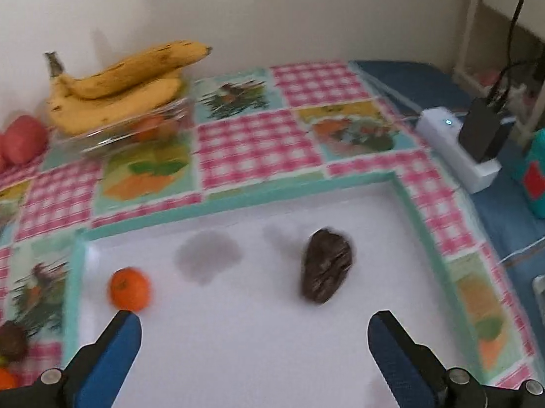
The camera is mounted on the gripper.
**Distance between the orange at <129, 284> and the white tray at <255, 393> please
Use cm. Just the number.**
12.0

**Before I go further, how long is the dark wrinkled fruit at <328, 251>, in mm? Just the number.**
51

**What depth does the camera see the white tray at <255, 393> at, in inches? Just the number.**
7.4

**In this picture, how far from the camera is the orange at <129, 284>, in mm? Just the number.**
211

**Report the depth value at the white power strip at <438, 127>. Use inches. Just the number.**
11.3

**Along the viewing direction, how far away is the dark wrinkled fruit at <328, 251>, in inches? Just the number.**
8.1

